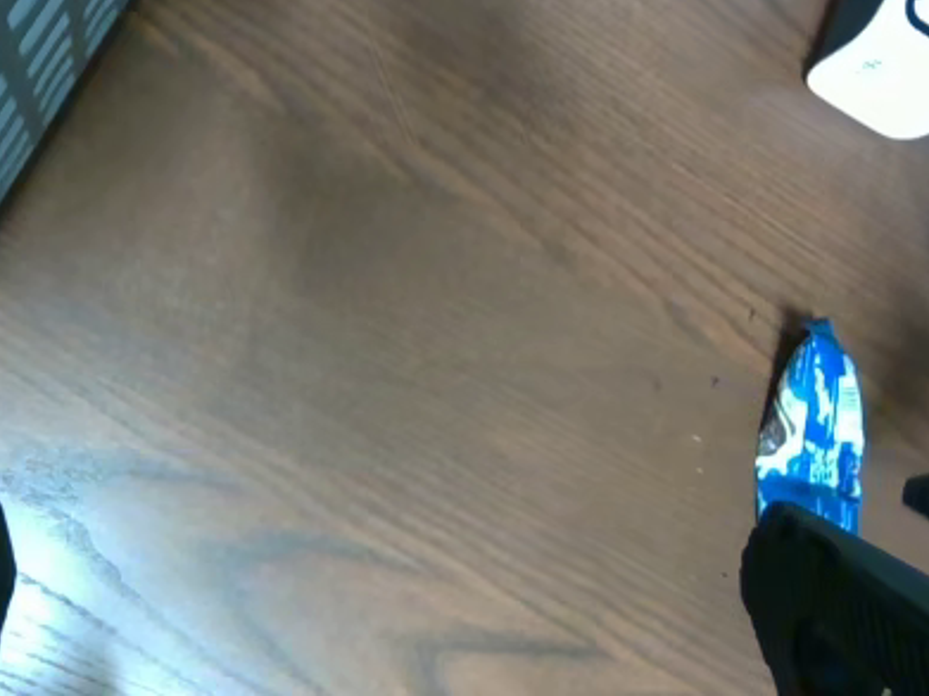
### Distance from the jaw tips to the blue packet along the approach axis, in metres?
around 0.274 meters

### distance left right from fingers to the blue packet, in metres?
right 0.248 meters

